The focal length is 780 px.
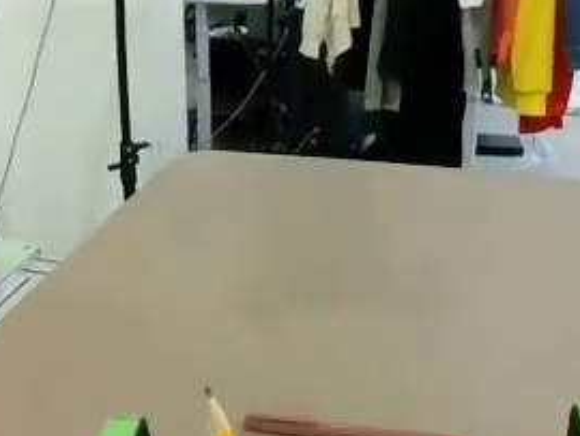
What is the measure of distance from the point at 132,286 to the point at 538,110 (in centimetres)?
136.3

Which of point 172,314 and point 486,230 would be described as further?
point 486,230

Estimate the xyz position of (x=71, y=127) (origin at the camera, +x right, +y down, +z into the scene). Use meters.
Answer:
(-0.514, -0.210, 1.783)

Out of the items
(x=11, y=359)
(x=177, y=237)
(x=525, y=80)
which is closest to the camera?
(x=11, y=359)

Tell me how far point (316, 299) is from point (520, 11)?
1274 millimetres

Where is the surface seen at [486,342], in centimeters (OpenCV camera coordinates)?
(14.5, 9.3, 56.3)

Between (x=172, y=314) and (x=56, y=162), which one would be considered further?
(x=56, y=162)

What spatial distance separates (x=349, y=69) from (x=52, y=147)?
29.96 inches

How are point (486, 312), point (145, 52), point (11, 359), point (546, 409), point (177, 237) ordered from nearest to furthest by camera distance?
point (546, 409) → point (11, 359) → point (486, 312) → point (177, 237) → point (145, 52)

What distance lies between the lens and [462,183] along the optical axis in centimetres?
85.1

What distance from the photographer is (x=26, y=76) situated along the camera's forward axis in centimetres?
167.6

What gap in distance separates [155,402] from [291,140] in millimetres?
2702

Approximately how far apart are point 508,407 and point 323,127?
268.9cm

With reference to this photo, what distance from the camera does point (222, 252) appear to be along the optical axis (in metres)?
0.706

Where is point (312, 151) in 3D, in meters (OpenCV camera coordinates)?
(0.090, -0.270, 3.166)

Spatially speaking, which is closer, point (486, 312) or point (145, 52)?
point (486, 312)

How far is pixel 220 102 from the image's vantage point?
3.630 m

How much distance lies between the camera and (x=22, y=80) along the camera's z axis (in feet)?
5.505

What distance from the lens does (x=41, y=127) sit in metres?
1.756

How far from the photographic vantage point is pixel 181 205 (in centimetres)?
80.1

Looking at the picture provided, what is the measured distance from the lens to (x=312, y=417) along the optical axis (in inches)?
19.39

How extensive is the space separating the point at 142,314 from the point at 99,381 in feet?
0.289

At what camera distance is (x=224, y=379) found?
1.747 ft
